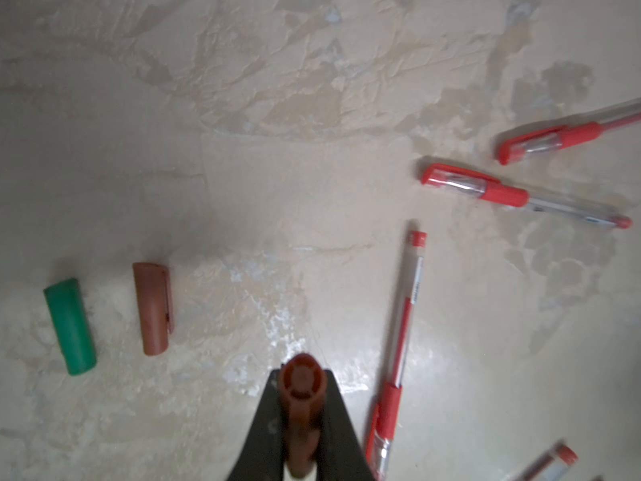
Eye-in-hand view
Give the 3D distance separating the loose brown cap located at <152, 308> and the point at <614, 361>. 31.0 cm.
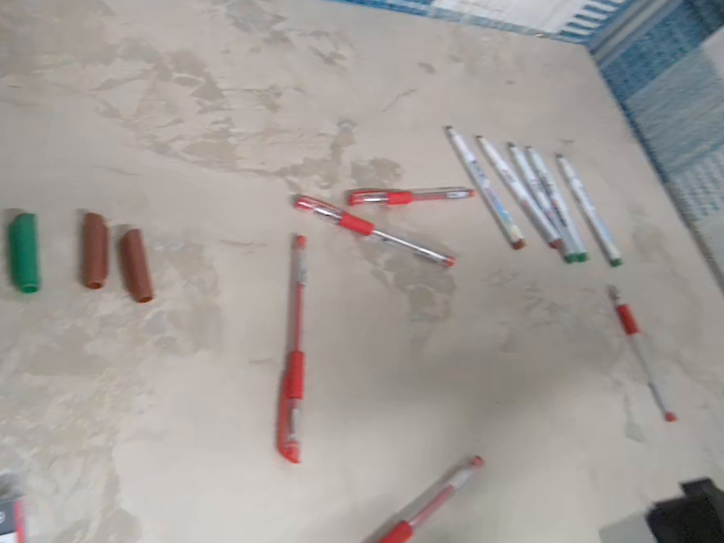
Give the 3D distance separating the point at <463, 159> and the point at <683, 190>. 43.2 cm.
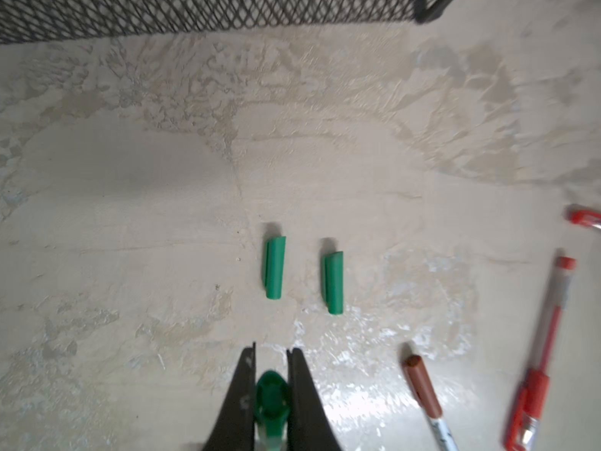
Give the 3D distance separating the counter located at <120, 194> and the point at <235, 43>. 13.8 cm.
